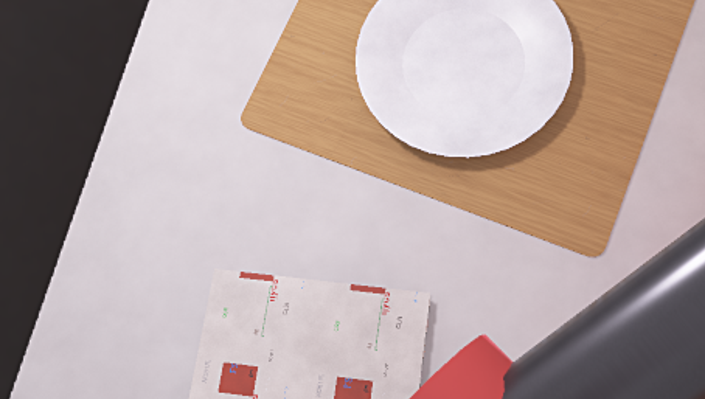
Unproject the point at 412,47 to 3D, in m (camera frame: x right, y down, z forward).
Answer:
(0.066, -0.166, 0.932)

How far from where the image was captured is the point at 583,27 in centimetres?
91.7

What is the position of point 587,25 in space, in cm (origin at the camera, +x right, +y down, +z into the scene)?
(25.5, -18.8, 91.7)

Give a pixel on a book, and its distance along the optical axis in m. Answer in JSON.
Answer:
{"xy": [306, 356], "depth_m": 0.840}

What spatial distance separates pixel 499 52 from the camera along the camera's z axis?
917mm

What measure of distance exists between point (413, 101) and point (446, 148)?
0.07m

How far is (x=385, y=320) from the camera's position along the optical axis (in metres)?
0.84

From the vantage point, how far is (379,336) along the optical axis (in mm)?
836

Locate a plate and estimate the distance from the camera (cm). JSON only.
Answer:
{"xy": [465, 59], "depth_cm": 92.0}

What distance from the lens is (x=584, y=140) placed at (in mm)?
879

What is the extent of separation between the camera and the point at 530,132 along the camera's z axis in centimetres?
86.7

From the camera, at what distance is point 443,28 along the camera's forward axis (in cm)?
93.4

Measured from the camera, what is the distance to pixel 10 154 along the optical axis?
3.668ft
